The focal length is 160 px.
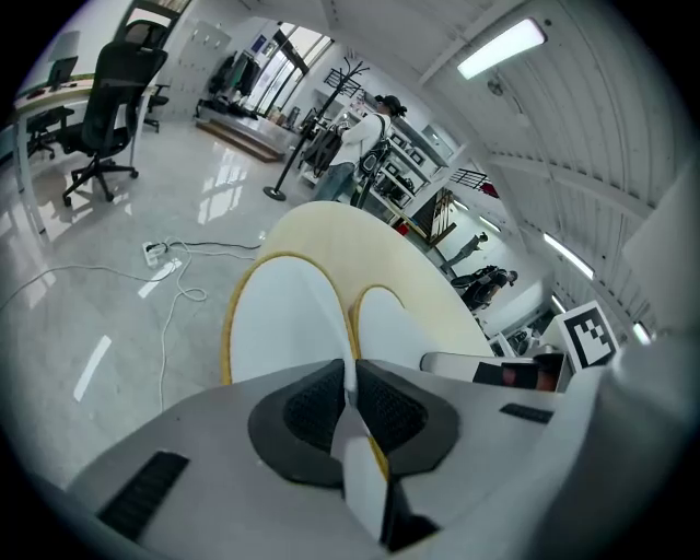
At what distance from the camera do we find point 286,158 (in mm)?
2867

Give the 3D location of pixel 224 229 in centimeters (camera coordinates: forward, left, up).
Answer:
(108.7, 100.5, 40.4)

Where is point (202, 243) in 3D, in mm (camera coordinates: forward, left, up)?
(892, 1022, 253)

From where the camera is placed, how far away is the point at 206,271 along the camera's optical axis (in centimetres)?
81.1

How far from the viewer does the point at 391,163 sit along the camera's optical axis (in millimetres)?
2512

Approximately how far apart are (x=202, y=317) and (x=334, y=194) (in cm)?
160.5

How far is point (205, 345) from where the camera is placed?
1.996 feet

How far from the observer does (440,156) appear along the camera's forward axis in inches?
90.08

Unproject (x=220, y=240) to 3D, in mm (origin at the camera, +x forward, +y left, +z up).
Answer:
(1005, 964, 295)

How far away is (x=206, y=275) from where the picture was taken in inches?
31.58

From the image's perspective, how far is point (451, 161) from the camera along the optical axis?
258.2cm

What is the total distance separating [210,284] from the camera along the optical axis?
31.14 inches

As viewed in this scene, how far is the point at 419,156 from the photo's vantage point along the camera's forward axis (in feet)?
7.75

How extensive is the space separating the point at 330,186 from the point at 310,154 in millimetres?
520

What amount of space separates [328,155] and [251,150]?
176.5 cm
